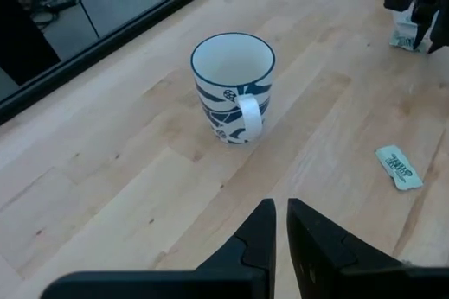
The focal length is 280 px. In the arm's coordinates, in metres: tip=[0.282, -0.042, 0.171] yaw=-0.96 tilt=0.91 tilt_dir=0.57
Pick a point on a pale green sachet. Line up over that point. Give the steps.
Pale green sachet: pixel (394, 161)
Where the gripper would land: (254, 282)
Offset right in the picture ≈ 0.174 m
Offset up in the picture ≈ 0.138 m
Picture right, in the arm's axes = (cos(yaw), sin(yaw)) = (cos(-0.96), sin(-0.96)) = (0.574, -0.819)
Picture up, in the arm's axes = (-sin(yaw), cos(yaw)) = (0.819, 0.574)
Move = offset right × picture right + offset up × picture up = 0.174 × (0.574, -0.819) + 0.138 × (0.819, 0.574) = (0.213, -0.063) m
Target = tip + move = (0.282, -0.042) + (0.213, -0.063) = (0.495, -0.105) m
Length of the move = √(0.213² + (-0.063)²) = 0.222 m
Lined up before moving (within 0.02 m)? 0.222 ≥ 0.02, so no
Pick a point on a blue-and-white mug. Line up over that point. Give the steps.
Blue-and-white mug: pixel (232, 57)
Where the gripper would land: (254, 282)
Offset right in the picture ≈ -0.028 m
Offset up in the picture ≈ 0.223 m
Picture right, in the arm's axes = (cos(yaw), sin(yaw)) = (cos(-0.96), sin(-0.96)) = (0.574, -0.819)
Picture up, in the arm's axes = (-sin(yaw), cos(yaw)) = (0.819, 0.574)
Move = offset right × picture right + offset up × picture up = -0.028 × (0.574, -0.819) + 0.223 × (0.819, 0.574) = (0.167, 0.151) m
Target = tip + move = (0.282, -0.042) + (0.167, 0.151) = (0.449, 0.109) m
Length of the move = √(0.167² + 0.151²) = 0.225 m
Lined up before moving (within 0.02 m)? 0.225 ≥ 0.02, so no
